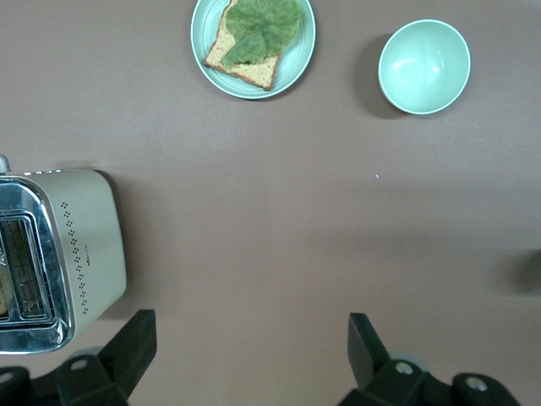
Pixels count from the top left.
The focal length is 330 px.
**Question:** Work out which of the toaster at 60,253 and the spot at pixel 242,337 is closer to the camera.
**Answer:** toaster at 60,253

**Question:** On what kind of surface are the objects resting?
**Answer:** The objects are resting on a plain, greyish-brown flat surface.

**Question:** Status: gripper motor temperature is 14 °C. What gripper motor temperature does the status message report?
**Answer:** The reported gripper motor temperature is 14 °C.

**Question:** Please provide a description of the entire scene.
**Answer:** A white and chrome toaster stands at the left, and a light turquoise plate at the top holds a slice of bread with a green leaf on it. A matching empty bowl is at the upper right. Two black gripper fingers extend into view from the bottom edge.

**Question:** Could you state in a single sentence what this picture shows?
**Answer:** The picture shows a toaster, a plate of bread topped with a green leaf, and an empty bowl, with a black gripper at the lower edge.

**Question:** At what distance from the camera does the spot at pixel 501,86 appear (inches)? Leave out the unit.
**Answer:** 21.0

